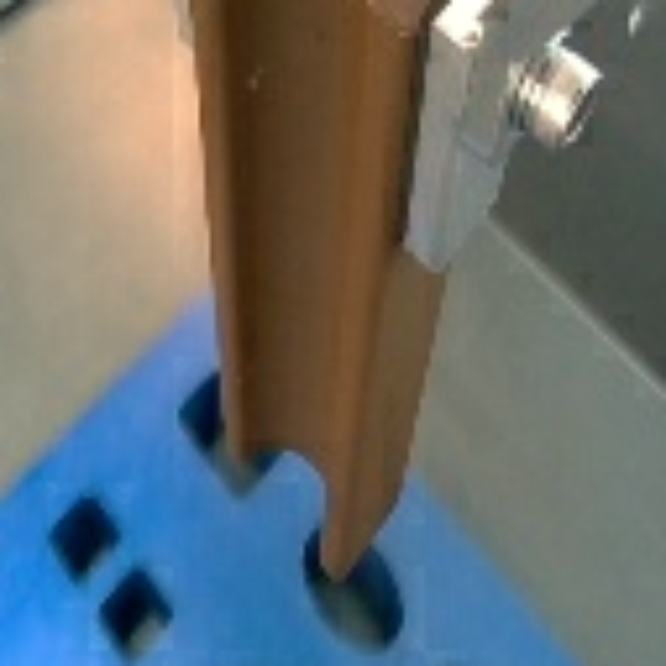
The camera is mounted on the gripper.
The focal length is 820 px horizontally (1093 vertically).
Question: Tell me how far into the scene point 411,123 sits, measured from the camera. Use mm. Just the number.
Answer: 116

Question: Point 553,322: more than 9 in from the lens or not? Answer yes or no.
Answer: Yes.

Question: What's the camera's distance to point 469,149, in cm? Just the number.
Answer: 11.6

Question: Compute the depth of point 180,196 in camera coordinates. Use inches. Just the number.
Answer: 18.2

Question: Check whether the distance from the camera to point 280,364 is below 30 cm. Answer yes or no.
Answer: Yes.

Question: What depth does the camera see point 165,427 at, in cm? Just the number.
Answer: 35.0

